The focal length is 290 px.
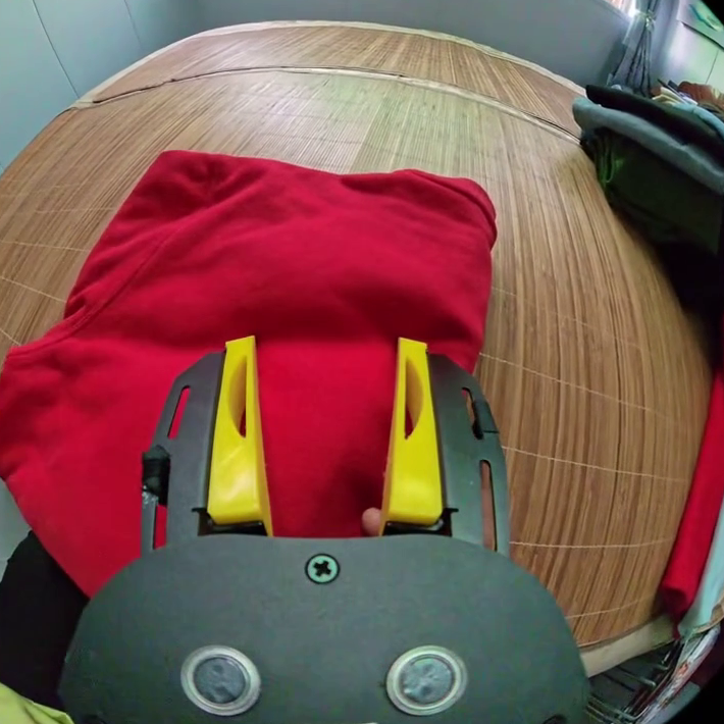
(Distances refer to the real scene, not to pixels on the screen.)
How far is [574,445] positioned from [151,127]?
2.431ft

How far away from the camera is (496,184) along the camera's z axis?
0.30 m

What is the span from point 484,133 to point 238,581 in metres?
0.54

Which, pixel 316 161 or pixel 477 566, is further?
pixel 316 161

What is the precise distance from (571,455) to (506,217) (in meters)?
0.25

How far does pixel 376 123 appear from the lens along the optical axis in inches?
12.59

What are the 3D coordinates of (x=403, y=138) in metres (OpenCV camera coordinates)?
(0.064, -0.296, 0.311)

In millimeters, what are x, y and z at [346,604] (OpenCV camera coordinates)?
(-1, 43, 40)

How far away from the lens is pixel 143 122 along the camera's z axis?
0.32 meters

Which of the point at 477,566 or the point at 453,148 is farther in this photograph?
the point at 453,148

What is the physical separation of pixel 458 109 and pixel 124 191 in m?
0.54

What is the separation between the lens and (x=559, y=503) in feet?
0.62

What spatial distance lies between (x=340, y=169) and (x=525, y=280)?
0.23 metres

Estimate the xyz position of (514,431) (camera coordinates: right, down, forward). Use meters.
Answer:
(0.120, 0.054, 0.205)

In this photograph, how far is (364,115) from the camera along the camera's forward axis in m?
0.33

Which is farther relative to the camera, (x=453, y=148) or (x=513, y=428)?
(x=453, y=148)

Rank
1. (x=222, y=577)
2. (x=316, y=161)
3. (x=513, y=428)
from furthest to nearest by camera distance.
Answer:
(x=316, y=161), (x=513, y=428), (x=222, y=577)

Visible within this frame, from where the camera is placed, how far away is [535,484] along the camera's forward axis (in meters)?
0.19

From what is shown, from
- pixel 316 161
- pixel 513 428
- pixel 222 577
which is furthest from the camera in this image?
pixel 316 161

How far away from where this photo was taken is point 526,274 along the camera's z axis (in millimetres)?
256

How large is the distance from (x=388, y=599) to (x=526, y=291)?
281 mm

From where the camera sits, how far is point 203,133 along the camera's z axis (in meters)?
0.30

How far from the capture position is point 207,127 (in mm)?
304
